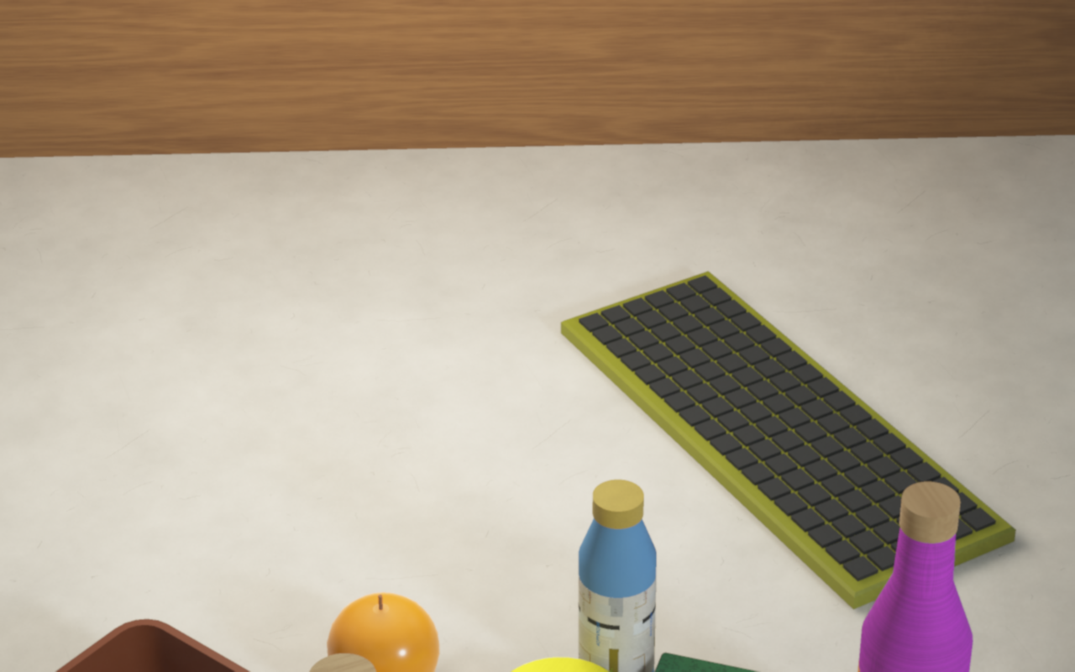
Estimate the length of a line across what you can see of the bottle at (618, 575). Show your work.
Physical size ≈ 4.6 cm
Edge pixels: (578, 575), (656, 575)
Size in the image = 656 - 578 = 78 px
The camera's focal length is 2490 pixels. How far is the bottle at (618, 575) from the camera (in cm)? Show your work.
Depth = focal length * physical size / size in the image = 2490 * 4.6 / 78 = 146.8 cm
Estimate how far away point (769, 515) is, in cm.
163.2
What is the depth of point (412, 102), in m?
2.02
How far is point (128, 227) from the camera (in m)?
1.95
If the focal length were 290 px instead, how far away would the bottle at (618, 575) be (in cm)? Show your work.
Depth = focal length * physical size / size in the image = 290 * 4.6 / 78 = 17.1 cm
